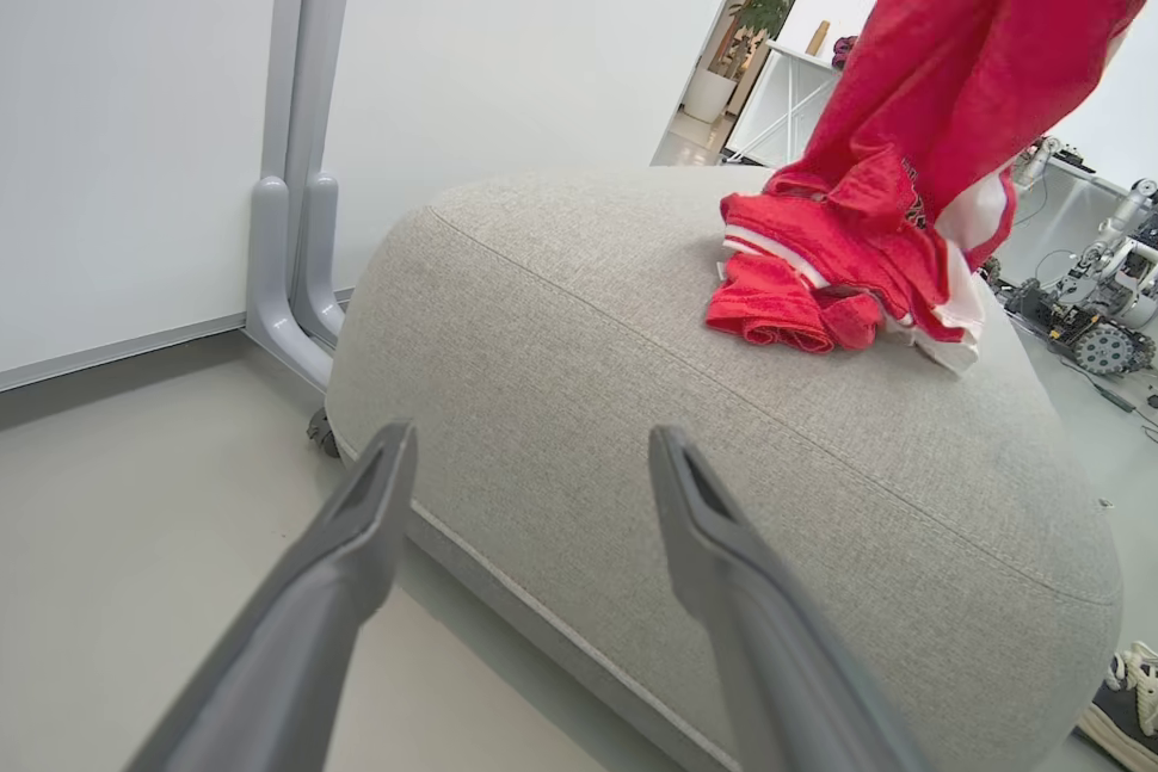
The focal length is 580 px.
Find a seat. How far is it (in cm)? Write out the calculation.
Location: (646, 393)
Opposite edges: (436, 198), (1073, 725)
Size in the image = √((1073 - 436)² + (725 - 198)²) = 827 px
Actual size ≈ 50.8 cm
Distance = focal length × actual size / size in the image = 580 × 50.8 / 827 = 35.6 cm
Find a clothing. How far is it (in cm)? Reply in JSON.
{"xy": [824, 275], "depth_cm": 35.5}
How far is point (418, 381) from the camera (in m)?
0.422
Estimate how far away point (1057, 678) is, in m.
0.288
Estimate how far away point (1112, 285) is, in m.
2.813
